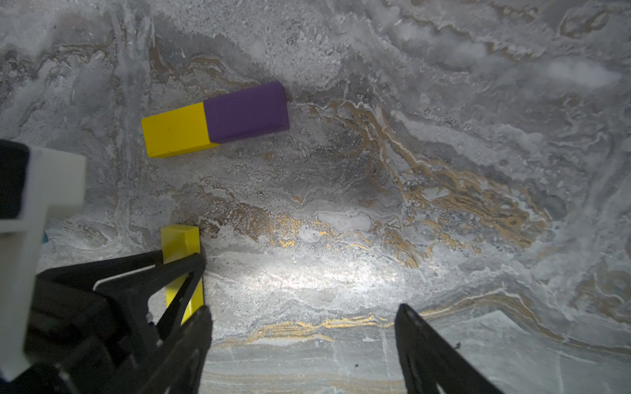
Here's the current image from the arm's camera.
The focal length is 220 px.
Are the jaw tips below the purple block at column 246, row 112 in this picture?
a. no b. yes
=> b
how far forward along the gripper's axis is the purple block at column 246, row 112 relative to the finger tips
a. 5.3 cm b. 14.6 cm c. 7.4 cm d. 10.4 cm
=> d
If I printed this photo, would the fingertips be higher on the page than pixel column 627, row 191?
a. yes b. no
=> b
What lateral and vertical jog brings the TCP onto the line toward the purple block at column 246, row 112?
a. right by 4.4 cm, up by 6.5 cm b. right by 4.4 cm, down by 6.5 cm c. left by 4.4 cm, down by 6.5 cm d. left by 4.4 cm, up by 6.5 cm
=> d
